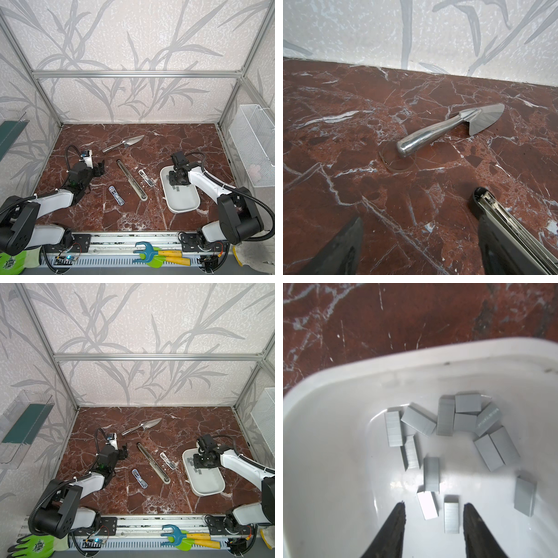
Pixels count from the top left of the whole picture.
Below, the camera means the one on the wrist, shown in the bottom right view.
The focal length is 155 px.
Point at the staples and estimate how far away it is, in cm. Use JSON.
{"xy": [444, 416], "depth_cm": 12.0}
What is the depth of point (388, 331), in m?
0.123
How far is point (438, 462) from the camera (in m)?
0.130
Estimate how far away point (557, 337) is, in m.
0.114
